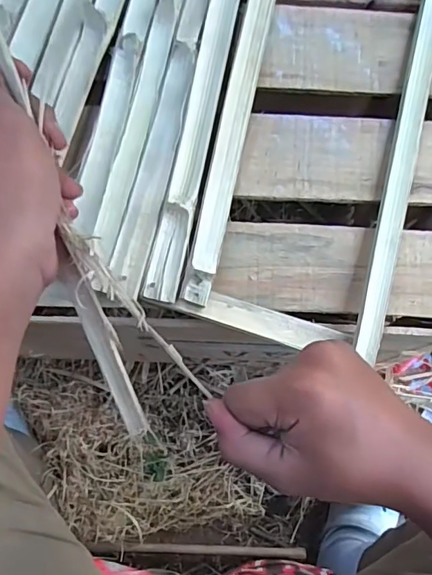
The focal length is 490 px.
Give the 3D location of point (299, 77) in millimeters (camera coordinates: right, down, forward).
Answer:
(90, -215, 562)

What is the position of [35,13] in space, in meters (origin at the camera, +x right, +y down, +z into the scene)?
(-0.179, -0.265, 0.553)

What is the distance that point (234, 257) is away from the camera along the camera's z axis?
0.507 m

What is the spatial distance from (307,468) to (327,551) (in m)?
0.557

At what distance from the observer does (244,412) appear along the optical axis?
24.5 cm

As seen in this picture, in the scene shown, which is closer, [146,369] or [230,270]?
[230,270]

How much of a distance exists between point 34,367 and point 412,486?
0.697 meters

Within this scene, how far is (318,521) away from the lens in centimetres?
73.7

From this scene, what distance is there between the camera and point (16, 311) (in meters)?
0.269

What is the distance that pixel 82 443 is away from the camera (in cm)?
69.1

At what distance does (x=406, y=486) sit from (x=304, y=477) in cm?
5.0

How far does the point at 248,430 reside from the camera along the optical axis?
0.247 m

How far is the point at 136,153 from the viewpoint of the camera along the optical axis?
1.695ft

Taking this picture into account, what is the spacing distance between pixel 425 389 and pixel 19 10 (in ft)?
2.469

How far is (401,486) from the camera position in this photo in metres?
0.223

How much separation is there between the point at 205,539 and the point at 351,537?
237mm

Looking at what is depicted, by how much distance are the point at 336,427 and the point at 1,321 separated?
18.0 centimetres

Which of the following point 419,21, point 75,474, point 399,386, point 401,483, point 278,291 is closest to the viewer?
point 401,483

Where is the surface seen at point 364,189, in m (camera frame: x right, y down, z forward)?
(0.155, -0.097, 0.525)

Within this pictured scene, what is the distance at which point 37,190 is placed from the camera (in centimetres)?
26.7

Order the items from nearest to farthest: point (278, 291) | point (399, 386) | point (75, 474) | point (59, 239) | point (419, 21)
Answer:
point (59, 239), point (278, 291), point (419, 21), point (75, 474), point (399, 386)

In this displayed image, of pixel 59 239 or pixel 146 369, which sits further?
pixel 146 369
